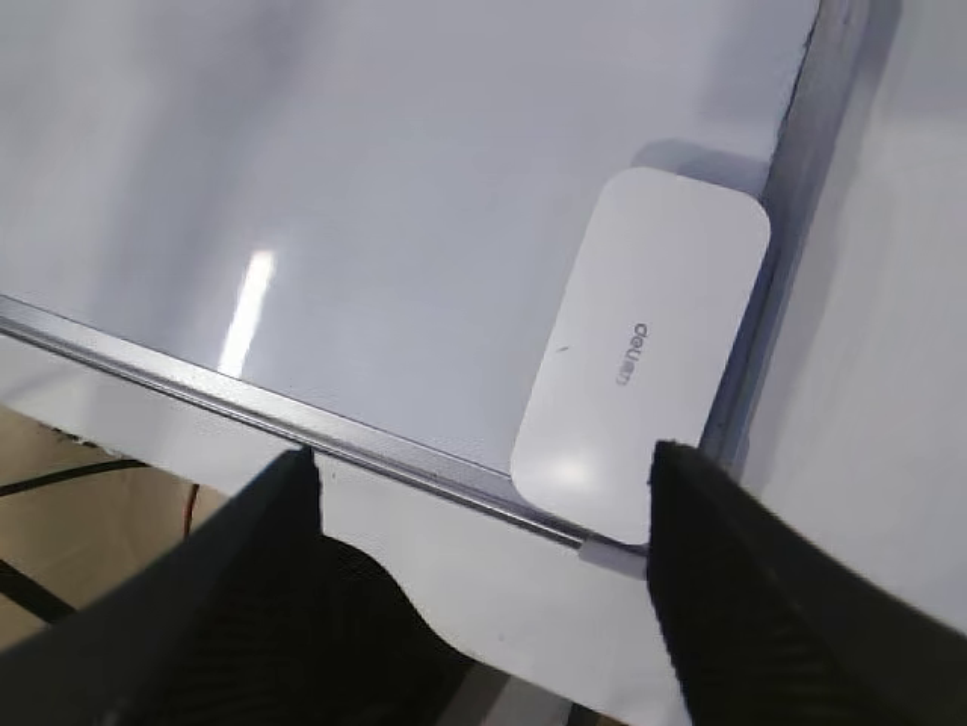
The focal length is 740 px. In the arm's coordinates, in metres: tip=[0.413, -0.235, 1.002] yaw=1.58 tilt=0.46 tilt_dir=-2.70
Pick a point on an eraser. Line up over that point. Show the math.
Eraser: at (644, 354)
Where the gripper would land: (555, 404)
Error right in the picture ≈ 0.031 m
Error up in the picture ≈ 0.018 m
Picture right, in the arm's axes = (cos(yaw), sin(yaw)) = (cos(1.58), sin(1.58)) = (-0.009, 1.000)
Picture up, in the arm's axes = (-sin(yaw), cos(yaw)) = (-1.000, -0.009)
Move = error right · picture right + error up · picture up = 0.031 · (-0.009, 1.000) + 0.018 · (-1.000, -0.009) = (-0.018, 0.031) m
Goal = tip + move = (0.413, -0.235) + (-0.018, 0.031) = (0.395, -0.204) m
Length of the move = √((-0.018)² + 0.031²) = 0.036 m
Lined up before the move (within 0.02 m)? 0.036 ≥ 0.02, so no
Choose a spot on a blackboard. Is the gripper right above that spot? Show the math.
Blackboard: at (422, 182)
Where the gripper would land: (555, 404)
Error right in the picture ≈ -0.061 m
Error up in the picture ≈ 0.090 m
Picture right, in the arm's axes = (cos(yaw), sin(yaw)) = (cos(1.58), sin(1.58)) = (-0.009, 1.000)
Picture up, in the arm's axes = (-sin(yaw), cos(yaw)) = (-1.000, -0.009)
Move = error right · picture right + error up · picture up = -0.061 · (-0.009, 1.000) + 0.090 · (-1.000, -0.009) = (-0.089, -0.062) m
Goal = tip + move = (0.413, -0.235) + (-0.089, -0.062) = (0.324, -0.297) m
Length of the move = √((-0.089)² + (-0.062)²) = 0.108 m
Lined up (within 0.02 m)? 0.108 ≥ 0.02, so no
